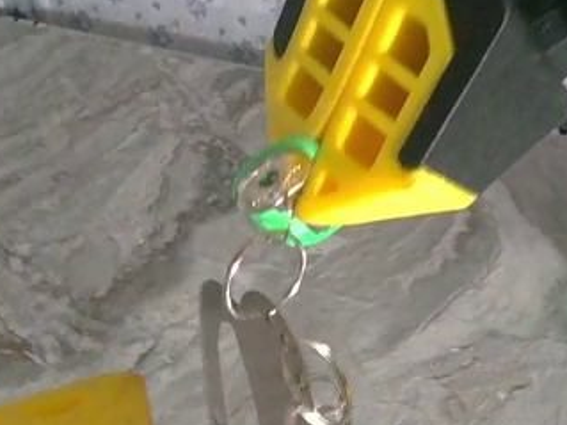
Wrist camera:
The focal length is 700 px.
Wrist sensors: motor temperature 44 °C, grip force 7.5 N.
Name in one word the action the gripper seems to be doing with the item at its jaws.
Holding
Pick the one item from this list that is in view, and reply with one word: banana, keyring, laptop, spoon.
Keyring
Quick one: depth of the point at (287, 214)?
~159 mm
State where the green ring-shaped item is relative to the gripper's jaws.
The green ring-shaped item is at the tips of the yellow gripper jaws.
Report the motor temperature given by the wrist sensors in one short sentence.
The motor temperature is 44 °C.
